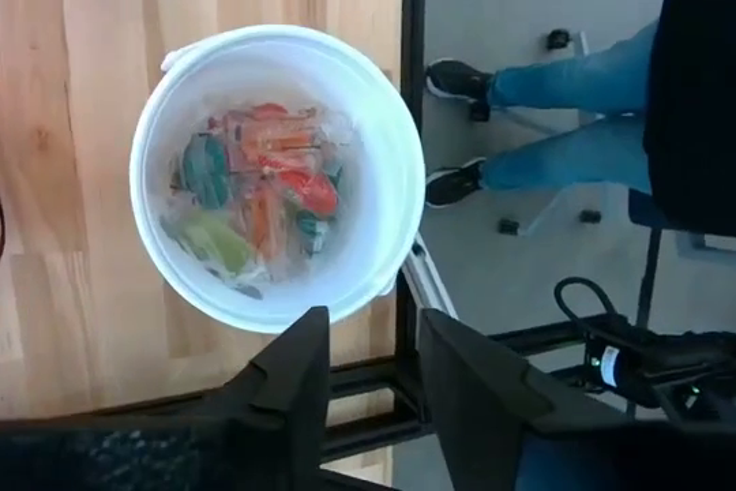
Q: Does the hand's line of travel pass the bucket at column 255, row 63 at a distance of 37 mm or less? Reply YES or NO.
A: NO
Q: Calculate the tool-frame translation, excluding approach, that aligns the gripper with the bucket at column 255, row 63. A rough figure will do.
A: left 5 cm / up 7 cm
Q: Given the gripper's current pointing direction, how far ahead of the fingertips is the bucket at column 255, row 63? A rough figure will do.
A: approx. 14 cm
